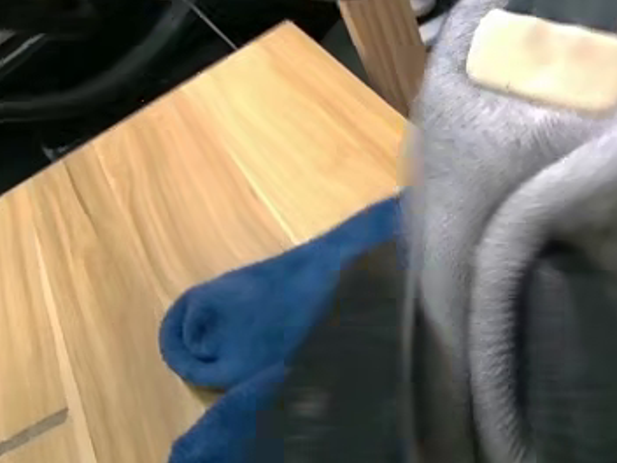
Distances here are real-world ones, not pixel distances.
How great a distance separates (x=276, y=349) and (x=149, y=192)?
0.19m

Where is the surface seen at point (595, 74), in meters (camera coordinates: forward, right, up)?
(0.078, 0.035, 0.019)

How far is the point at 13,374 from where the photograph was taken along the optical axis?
1.354ft

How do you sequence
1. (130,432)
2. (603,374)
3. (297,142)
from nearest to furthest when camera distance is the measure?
1. (603,374)
2. (130,432)
3. (297,142)

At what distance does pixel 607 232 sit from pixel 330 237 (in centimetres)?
29.3

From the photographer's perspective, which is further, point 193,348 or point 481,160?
point 193,348

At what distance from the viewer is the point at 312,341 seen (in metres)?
0.08

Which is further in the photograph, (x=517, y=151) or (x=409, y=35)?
(x=409, y=35)

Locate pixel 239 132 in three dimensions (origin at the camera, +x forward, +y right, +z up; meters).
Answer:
(0.484, -0.047, 0.070)

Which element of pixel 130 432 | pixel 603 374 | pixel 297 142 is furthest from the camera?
pixel 297 142

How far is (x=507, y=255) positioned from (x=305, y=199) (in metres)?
0.34

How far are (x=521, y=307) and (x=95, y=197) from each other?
0.46m

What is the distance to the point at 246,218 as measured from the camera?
422mm

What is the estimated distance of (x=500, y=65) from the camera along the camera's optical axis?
0.08 meters

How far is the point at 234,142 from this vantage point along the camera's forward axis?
47.8 cm

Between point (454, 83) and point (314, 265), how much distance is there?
282mm

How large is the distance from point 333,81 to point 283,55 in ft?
0.23

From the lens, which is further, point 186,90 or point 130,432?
point 186,90

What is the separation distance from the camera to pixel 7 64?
0.88 m

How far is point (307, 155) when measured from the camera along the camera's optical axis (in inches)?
17.27

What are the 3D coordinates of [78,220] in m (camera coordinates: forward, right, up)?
(0.489, -0.155, 0.009)

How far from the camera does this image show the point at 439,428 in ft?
0.29

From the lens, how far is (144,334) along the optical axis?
392mm
